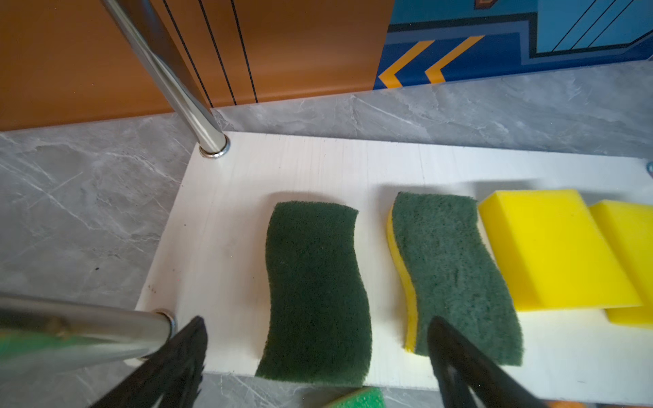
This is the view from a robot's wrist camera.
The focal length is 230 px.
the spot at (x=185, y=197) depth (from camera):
8 in
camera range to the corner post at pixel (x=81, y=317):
4 in
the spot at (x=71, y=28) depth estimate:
10 in
